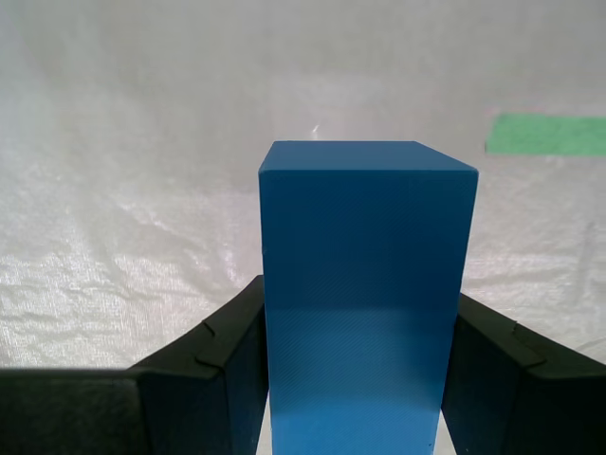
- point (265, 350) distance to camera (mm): 83
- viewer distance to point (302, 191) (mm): 68
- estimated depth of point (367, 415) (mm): 87
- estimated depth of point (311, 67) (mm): 180
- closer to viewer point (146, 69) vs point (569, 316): point (146, 69)
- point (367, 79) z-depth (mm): 180
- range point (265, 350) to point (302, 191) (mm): 38
